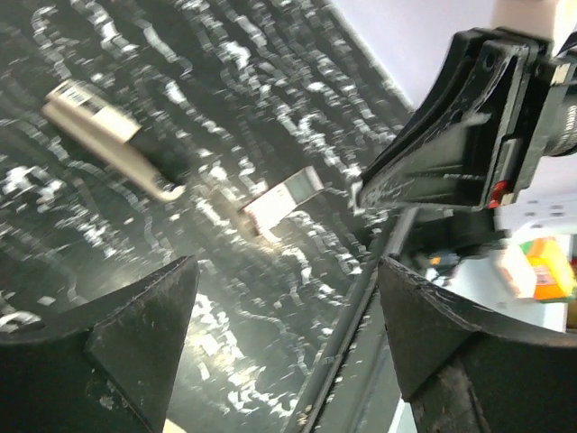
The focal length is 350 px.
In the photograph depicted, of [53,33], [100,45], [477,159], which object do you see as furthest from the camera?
[100,45]

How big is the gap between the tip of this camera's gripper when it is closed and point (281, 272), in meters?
0.31

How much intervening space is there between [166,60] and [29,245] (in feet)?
0.86

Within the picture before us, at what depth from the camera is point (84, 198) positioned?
348mm

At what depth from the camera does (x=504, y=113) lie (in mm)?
193

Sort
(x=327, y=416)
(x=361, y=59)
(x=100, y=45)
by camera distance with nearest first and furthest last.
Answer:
(x=100, y=45) → (x=327, y=416) → (x=361, y=59)

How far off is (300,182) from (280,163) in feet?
0.13

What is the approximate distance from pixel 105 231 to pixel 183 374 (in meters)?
0.17

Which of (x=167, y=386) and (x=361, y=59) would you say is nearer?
(x=167, y=386)

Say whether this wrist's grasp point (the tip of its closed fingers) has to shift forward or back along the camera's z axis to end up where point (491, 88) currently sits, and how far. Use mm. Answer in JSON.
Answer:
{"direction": "forward", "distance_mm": 38}

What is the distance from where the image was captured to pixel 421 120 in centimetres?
23.2

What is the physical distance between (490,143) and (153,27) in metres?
0.41

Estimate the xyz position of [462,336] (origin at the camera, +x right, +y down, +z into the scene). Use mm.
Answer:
(38, 26, 77)

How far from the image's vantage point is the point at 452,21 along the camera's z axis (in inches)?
24.49

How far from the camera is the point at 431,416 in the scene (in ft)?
0.31

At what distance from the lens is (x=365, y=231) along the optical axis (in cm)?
56.1

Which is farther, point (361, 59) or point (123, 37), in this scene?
point (361, 59)

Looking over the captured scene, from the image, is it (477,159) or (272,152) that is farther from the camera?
(272,152)

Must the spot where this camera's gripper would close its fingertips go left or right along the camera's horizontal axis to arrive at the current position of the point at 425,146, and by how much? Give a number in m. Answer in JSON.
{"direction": "right", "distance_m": 0.086}

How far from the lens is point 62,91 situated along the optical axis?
0.33 meters

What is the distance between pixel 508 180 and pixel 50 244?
379mm

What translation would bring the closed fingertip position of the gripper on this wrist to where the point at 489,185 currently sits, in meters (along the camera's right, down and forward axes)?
(0.128, -0.041, 0.071)

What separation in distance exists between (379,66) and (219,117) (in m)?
0.39

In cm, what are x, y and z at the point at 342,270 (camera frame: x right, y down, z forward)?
(7.7, 7.4, 51.6)

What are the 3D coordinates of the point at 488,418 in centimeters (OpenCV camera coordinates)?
(4.0, 4.0, 7.0)

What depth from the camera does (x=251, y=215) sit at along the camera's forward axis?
1.448 feet

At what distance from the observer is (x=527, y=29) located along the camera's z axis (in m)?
0.19
